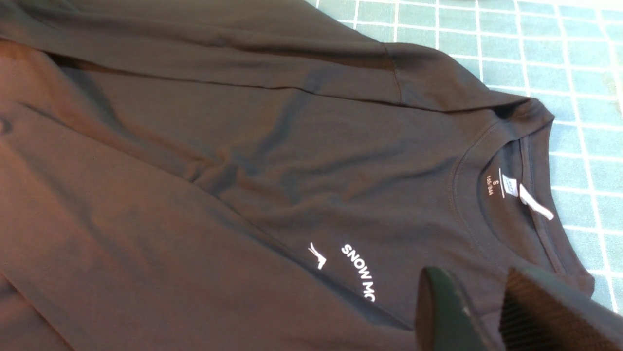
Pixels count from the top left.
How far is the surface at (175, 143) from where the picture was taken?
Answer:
43.9 centimetres.
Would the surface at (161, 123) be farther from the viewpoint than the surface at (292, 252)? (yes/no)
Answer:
Yes.
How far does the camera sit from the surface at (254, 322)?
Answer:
35.6 centimetres.
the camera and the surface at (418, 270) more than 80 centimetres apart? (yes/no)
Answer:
No.
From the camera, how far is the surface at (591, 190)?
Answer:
41.8 centimetres.
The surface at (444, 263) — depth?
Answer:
38.1 centimetres.
